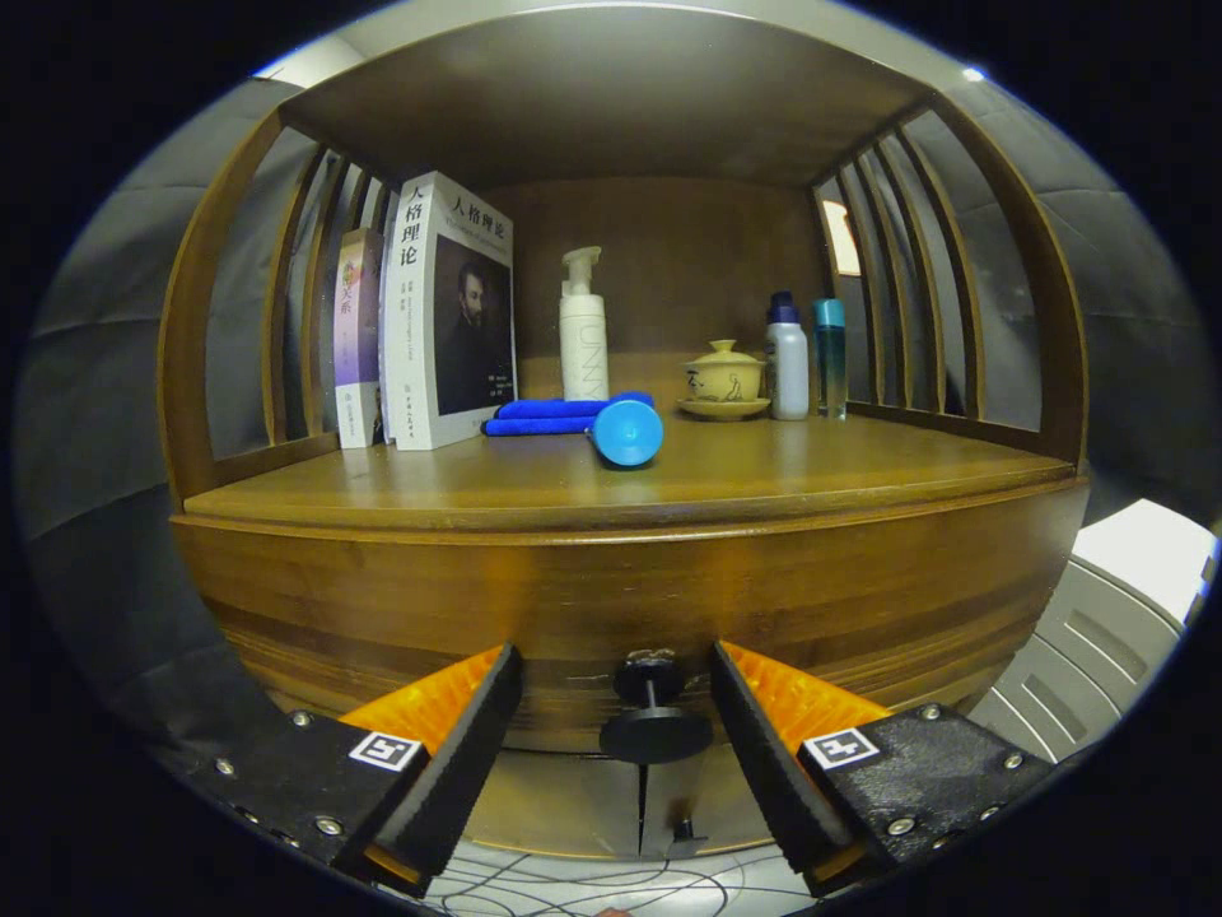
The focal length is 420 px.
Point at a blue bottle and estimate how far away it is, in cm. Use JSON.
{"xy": [626, 431], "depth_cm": 19.7}
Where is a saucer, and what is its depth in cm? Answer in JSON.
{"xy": [726, 410], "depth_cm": 35.8}
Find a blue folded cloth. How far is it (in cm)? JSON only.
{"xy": [547, 412], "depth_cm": 34.0}
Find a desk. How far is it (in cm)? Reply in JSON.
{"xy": [805, 476], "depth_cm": 16.1}
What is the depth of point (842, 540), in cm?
13.3
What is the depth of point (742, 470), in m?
0.18
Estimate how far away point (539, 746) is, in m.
0.15
